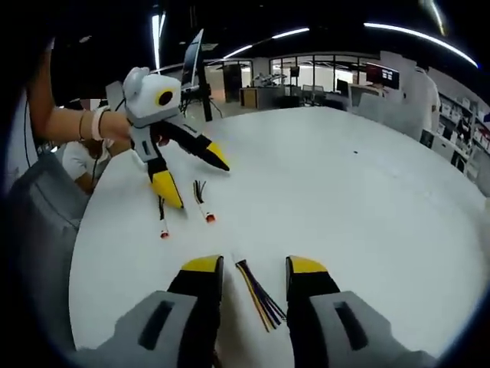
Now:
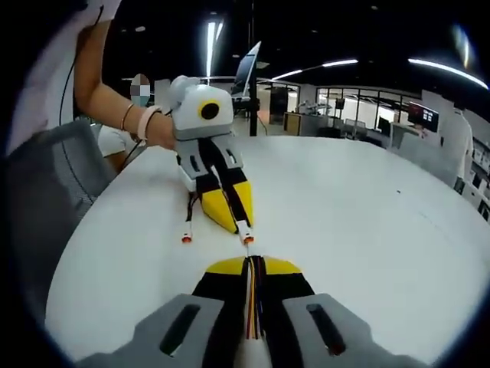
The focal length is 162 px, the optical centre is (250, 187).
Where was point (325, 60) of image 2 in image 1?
[274, 32]
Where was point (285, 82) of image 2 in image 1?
[236, 59]
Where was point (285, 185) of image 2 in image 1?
[240, 165]
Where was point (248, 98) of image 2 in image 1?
[197, 87]
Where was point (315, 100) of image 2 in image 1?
[268, 71]
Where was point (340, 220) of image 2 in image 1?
[294, 189]
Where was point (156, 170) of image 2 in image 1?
[124, 179]
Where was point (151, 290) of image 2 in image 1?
[149, 285]
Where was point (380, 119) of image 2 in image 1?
[338, 81]
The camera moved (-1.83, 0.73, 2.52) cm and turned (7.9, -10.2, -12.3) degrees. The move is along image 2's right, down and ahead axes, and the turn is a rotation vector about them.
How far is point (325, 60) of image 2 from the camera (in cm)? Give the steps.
Same point in image 1: (274, 32)
Lens distortion: too large to triangulate
Depth ≈ 332.6 cm
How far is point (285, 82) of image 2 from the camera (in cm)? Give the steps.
Same point in image 1: (236, 59)
Lens distortion: too large to triangulate
Depth ≈ 518.1 cm
